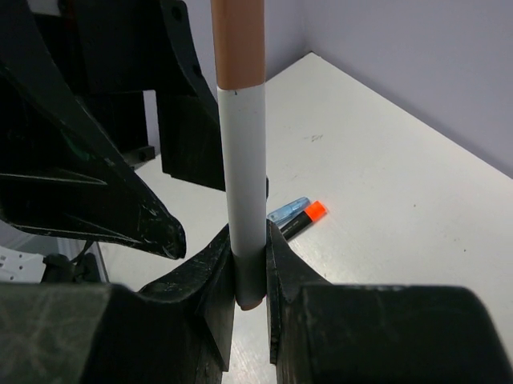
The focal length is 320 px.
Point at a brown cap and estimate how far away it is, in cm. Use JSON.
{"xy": [237, 19], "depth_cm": 6.7}
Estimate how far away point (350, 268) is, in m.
0.514
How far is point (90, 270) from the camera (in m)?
0.652
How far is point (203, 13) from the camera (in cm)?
67.6
